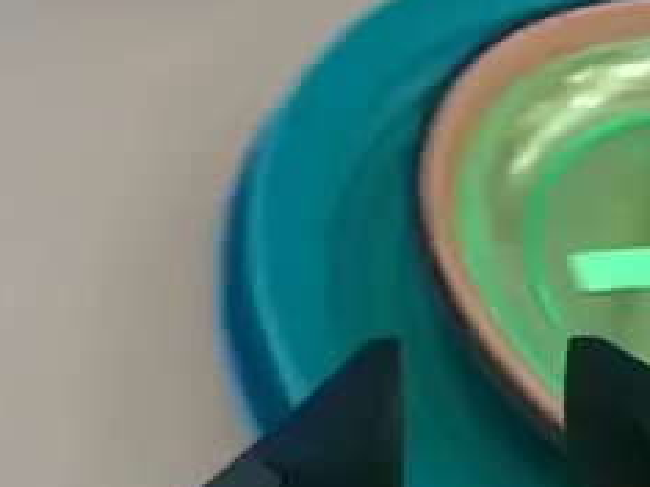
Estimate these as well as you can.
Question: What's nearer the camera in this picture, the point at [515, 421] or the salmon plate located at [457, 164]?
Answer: the point at [515, 421]

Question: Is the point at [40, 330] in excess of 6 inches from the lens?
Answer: yep

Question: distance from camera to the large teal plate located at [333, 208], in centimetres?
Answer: roughly 22.8 centimetres

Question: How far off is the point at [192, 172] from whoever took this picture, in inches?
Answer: roughly 11.0 inches

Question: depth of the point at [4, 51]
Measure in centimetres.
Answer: roughly 32.0 centimetres

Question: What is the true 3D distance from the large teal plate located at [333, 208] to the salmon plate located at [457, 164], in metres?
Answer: roughly 0.034 metres

